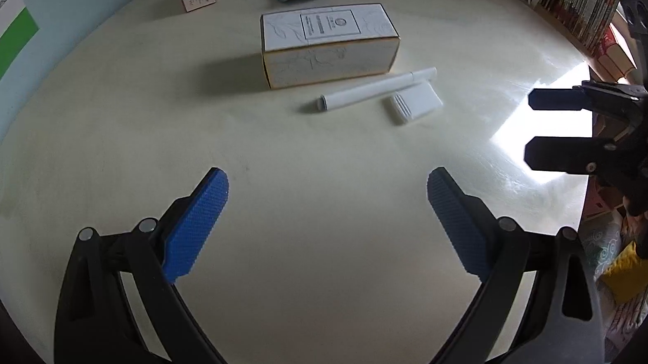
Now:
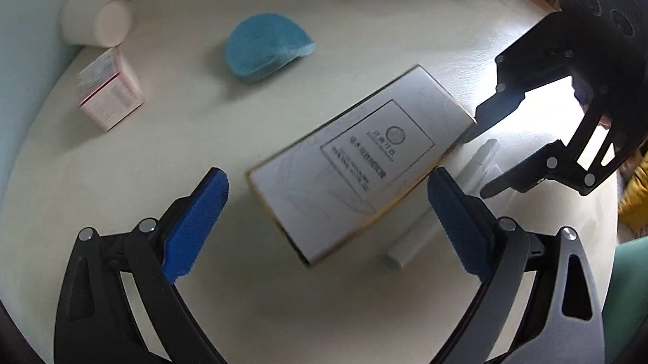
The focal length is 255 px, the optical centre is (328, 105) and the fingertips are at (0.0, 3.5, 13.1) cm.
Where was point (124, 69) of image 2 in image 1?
out of view
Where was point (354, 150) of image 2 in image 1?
[315, 19]
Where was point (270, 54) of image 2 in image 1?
out of view
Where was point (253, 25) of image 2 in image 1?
out of view
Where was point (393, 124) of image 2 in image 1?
[342, 18]
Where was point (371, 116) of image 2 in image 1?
[333, 11]
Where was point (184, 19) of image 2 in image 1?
out of view
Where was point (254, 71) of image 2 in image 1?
out of view
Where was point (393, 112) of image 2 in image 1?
[346, 14]
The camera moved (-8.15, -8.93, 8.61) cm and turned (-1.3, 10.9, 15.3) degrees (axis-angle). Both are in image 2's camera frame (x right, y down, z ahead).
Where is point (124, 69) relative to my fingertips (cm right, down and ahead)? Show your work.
Same point in image 1: out of view, so can't triangulate
Estimated depth ≈ 14.4 cm
Right of the camera ≈ -15.3 cm
Down from the camera ≈ -2.6 cm
Offset = (right, down, depth) - fingertips = (-15.3, -2.6, 14.4) - (0.0, 3.5, 13.1) = (-15.3, -6.1, 1.3) cm
Would closing now pinch that exact spot? no
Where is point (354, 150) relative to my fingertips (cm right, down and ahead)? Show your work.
Same point in image 1: (315, 19)
Lens distortion: small
Corrected for the turn = (315, 19) rotated by (1.3, -10.9, -15.3) degrees = (241, 23)
Parallax in y = 23 - 150 = -127 px
Pixels from centre = 23 - 105 = -82 px
Depth = (focal length × move down - pixels from centre × move ahead) / parallax = (255 × (-8.93) - (-82) × 8.61) / (-127) = (-2277.15 - (-706.02)) / (-127) = -1571.13 / (-127) = 12.4 cm
Right of the camera = (x - centre x) × depth / focal length = (354 - 328) × 12.4 / 255 = 1.3 cm
Down from the camera = (y - centre y) × depth / focal length = (150 - 105) × 12.4 / 255 = 2.2 cm
Offset = (right, down, depth) - fingertips = (1.3, 2.2, 12.4) - (0.0, 3.5, 13.1) = (1.3, -1.3, -0.7) cm
Would closing now pinch that exact spot? maybe
